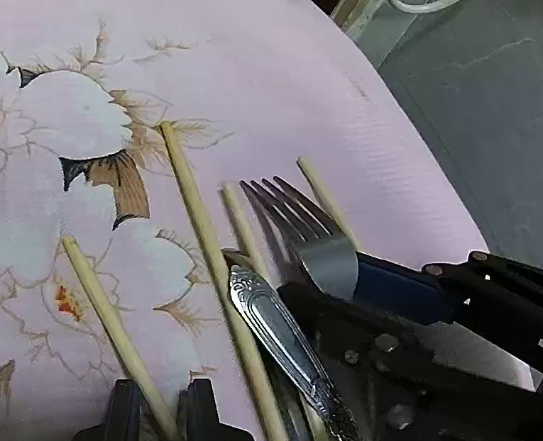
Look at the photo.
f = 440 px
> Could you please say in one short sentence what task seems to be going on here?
A gripper seems to be handling or sorting a group of eating utensils.
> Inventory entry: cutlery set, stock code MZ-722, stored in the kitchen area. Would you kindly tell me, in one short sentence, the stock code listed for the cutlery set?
The stock code listed for the cutlery set is MZ-722.
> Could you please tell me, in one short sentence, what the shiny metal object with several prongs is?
It is a fork.
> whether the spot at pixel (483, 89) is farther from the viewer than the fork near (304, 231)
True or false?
True.
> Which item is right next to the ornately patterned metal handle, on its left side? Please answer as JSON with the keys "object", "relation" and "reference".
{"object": "thin pale wooden stick", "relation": "next to", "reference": "ornately patterned metal handle"}
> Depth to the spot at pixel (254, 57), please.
254mm.
